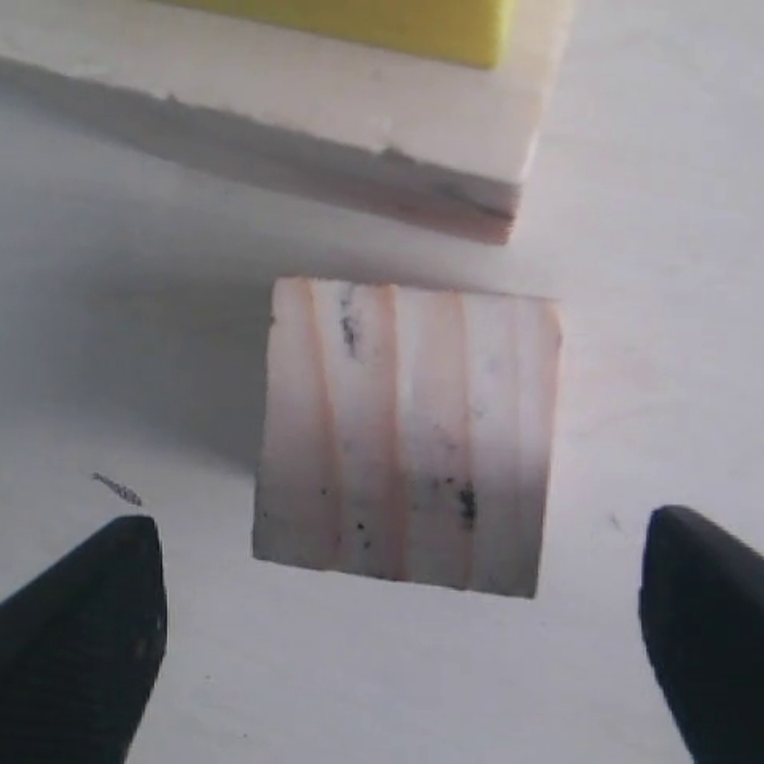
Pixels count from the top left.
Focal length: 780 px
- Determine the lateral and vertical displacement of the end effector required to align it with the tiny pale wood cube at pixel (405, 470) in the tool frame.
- 0.1 centimetres right and 0.9 centimetres up should do it.
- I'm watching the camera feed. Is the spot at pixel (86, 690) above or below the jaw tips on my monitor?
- In the photo, the spot at pixel (86, 690) is below the jaw tips.
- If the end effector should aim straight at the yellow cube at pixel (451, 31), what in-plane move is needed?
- The offset is 0.5 centimetres right and 7.6 centimetres up.
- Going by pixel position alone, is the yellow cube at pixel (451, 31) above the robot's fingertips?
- Yes.
